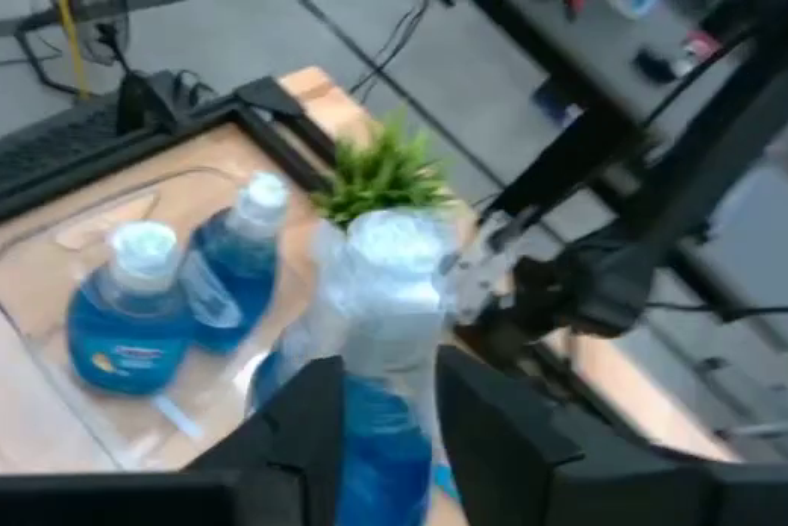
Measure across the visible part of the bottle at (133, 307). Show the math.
True size ≈ 6.6 cm
Edge pixels: (68, 307), (187, 307)
Apparent size = 187 - 68 = 119 px
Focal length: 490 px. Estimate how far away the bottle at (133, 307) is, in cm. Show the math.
Depth = focal length × true size / apparent size = 490 × 6.6 / 119 = 27.2 cm
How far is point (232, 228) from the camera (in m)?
0.287
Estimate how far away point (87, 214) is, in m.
0.404
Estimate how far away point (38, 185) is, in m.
0.386
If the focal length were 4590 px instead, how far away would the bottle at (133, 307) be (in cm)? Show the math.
Depth = focal length × true size / apparent size = 4590 × 6.6 / 119 = 254.6 cm
